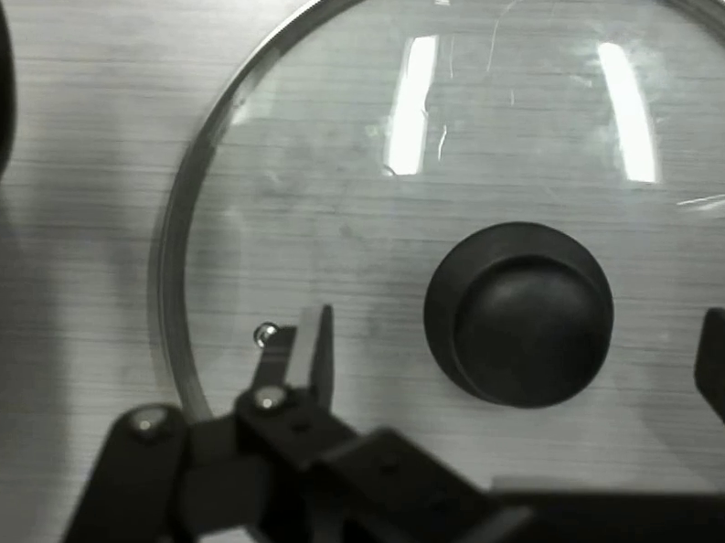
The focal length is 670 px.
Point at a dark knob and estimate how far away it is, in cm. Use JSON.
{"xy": [518, 305], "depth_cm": 20.2}
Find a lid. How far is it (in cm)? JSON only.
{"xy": [515, 161], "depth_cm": 24.6}
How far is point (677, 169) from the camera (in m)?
0.24
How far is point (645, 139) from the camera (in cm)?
24.4
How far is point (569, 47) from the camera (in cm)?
24.0
